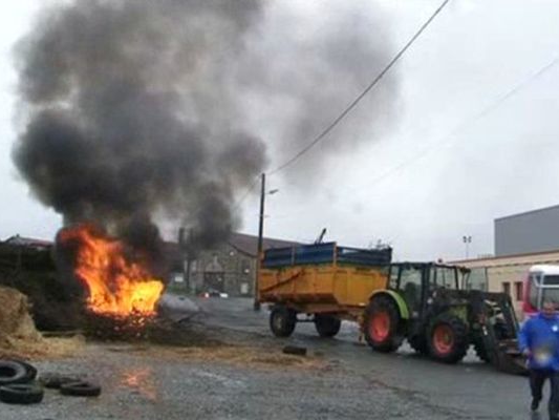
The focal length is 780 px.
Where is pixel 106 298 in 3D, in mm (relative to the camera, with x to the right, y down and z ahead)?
(-4596, 2354, 20713)

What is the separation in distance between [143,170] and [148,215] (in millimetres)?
1309

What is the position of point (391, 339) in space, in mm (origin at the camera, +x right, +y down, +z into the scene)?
(2659, 3069, 18513)

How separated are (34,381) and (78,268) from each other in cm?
1068

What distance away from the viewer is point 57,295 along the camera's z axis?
65.4 feet

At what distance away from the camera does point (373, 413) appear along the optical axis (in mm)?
9599

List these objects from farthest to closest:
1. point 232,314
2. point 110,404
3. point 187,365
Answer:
point 232,314, point 187,365, point 110,404

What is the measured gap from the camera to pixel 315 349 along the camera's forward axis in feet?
63.2

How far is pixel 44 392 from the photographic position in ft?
32.5

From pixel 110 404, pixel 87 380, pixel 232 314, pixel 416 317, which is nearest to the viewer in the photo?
pixel 110 404

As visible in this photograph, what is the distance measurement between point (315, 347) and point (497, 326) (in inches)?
199

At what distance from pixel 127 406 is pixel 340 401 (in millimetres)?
2878

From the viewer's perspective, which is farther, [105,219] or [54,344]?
[105,219]

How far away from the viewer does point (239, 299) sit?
55831 millimetres

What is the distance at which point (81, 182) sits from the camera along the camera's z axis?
21209mm

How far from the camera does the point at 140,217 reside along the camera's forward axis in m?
21.6

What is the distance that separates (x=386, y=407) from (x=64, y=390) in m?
4.12

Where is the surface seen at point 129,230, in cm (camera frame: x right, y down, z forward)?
(-414, 57, 2154)

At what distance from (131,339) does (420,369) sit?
6.90 metres

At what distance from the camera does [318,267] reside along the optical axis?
21771 mm

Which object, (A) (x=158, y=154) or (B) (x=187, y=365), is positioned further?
(A) (x=158, y=154)

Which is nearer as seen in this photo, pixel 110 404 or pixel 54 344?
pixel 110 404

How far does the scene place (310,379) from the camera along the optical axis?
41.5ft
